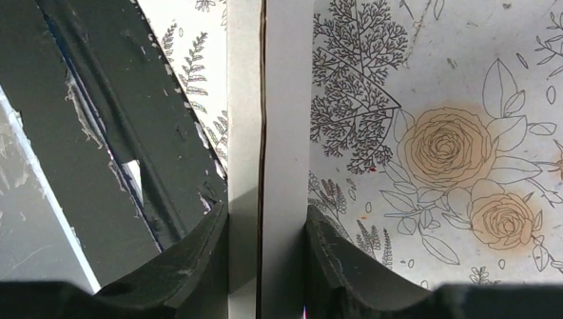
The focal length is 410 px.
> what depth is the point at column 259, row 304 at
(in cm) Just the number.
12.0
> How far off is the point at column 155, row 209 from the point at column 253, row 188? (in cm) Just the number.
14.6
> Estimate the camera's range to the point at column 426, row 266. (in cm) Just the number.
20.5
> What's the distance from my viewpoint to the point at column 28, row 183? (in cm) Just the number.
27.8
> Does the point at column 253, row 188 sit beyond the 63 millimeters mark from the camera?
Yep.
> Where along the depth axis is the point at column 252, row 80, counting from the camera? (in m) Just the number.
0.118
